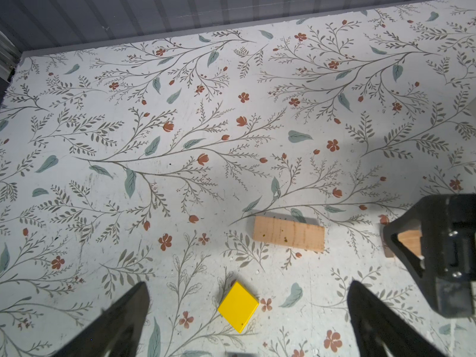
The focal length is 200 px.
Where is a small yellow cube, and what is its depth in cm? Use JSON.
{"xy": [238, 306], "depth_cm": 19.5}
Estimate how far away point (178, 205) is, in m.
0.249
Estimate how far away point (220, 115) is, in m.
0.292
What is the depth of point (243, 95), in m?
0.302
